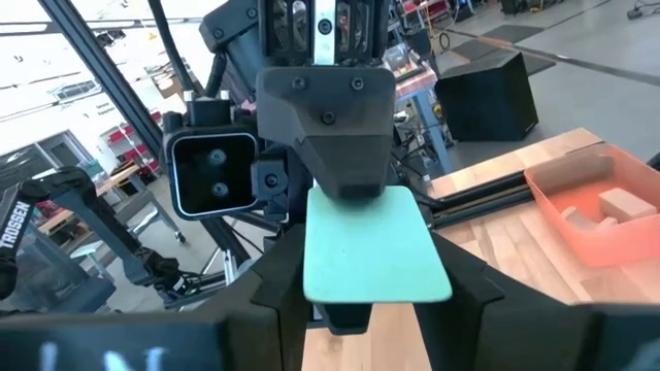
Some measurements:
Q: What margin of depth does point column 547, row 78 have over point column 249, row 262, in m? Return JSON.
A: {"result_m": 2.36}
Q: What's the camera's distance to point column 126, row 148, in m? Return JSON.
A: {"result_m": 4.63}
Q: Which is the more distant of point column 157, row 256 and point column 537, row 62? Return JSON.
A: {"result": "point column 537, row 62"}
Q: how far away is point column 310, row 32 from the camera in this shot
Give it in m. Return JSON.
A: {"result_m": 0.16}
Q: What's the camera's distance to point column 60, row 160, in m? Return JSON.
A: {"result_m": 4.24}
Q: How far is point column 60, row 160 from point column 547, row 78, in m? Return JSON.
A: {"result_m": 5.64}
